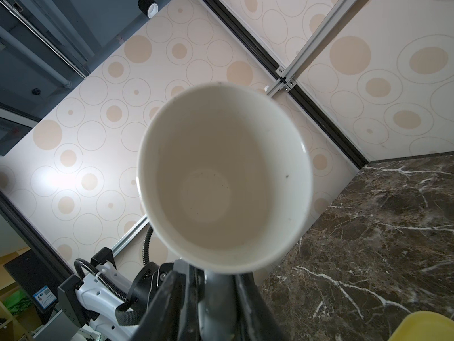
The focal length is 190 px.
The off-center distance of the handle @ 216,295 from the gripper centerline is 0.5 cm right.
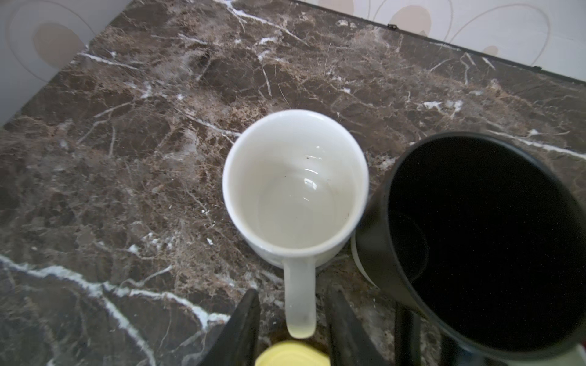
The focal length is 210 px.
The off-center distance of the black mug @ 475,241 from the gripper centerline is 12.4 cm right.
